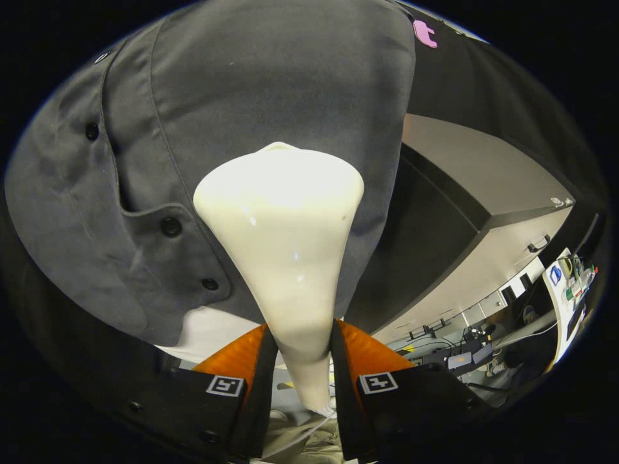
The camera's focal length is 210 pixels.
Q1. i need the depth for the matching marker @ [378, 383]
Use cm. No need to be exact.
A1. That's 6 cm.

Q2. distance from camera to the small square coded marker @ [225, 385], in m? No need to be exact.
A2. I'd say 0.06 m.

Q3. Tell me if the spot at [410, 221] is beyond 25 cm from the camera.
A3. No.

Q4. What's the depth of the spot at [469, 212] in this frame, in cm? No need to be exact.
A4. 11 cm or so.

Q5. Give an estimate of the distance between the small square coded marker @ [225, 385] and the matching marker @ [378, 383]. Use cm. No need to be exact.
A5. About 6 cm, straight-line.

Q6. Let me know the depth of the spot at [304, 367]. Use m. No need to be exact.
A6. Somewhere near 0.11 m.

